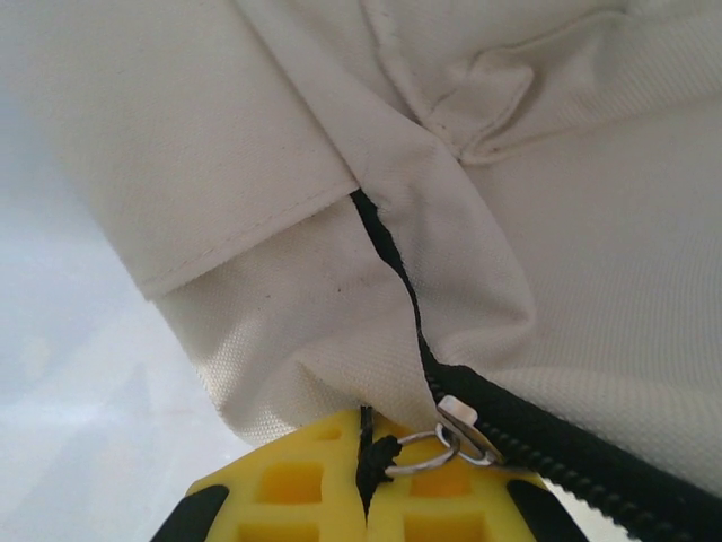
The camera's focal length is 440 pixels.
Is the point at column 119, row 475 more than 10 centimetres from where the picture was taken? (yes/no)
Yes.
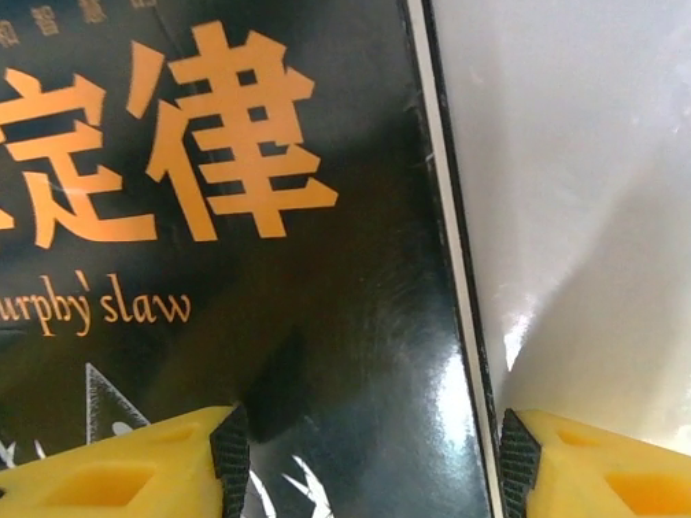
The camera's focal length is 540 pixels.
Is the point at column 398, row 355 more than 19 centimetres from where the picture was taken? (yes/no)
No.
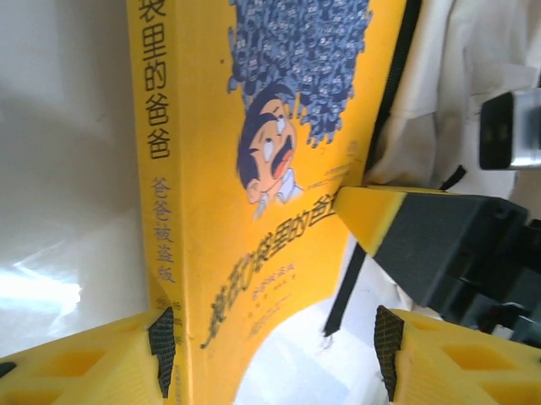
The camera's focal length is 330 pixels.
Is the point at column 199, row 50 more than 6 centimetres from where the picture was taken? (yes/no)
Yes.
